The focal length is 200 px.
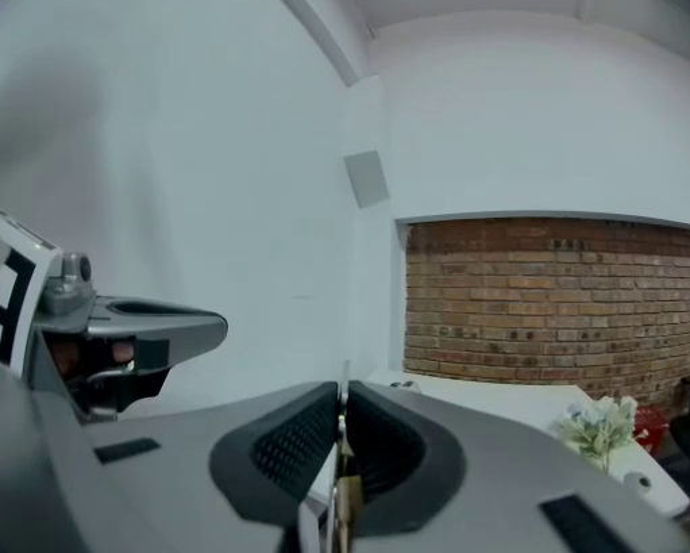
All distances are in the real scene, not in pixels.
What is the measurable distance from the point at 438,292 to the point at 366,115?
87.5cm

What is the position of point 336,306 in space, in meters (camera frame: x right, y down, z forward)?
(-0.029, 0.109, 0.741)

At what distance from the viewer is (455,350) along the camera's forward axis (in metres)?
0.86

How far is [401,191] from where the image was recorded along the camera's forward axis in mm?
879

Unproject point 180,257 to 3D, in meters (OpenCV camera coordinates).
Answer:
(-0.275, -0.033, 0.284)

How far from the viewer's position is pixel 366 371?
32.84 inches

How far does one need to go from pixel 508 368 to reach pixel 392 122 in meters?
1.32

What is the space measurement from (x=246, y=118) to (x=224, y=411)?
56.6 centimetres

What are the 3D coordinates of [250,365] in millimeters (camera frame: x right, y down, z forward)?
(-207, 196, 401)

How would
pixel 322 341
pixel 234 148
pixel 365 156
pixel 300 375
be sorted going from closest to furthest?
pixel 234 148 < pixel 300 375 < pixel 322 341 < pixel 365 156

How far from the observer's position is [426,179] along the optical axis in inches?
32.73

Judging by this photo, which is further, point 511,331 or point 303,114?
point 511,331

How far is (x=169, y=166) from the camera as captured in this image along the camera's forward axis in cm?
25.5

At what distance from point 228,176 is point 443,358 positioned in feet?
3.51

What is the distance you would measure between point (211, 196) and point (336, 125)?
0.69 meters

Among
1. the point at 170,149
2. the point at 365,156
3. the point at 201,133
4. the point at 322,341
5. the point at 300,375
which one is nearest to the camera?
the point at 170,149

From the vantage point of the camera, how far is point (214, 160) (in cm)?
32.9

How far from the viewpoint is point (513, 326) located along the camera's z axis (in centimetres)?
75.7

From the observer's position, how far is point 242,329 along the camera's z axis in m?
0.39

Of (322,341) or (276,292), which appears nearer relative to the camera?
(276,292)

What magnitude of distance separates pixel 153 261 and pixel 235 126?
338 millimetres

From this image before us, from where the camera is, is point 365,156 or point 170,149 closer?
point 170,149

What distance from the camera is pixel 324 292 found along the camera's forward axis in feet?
2.21
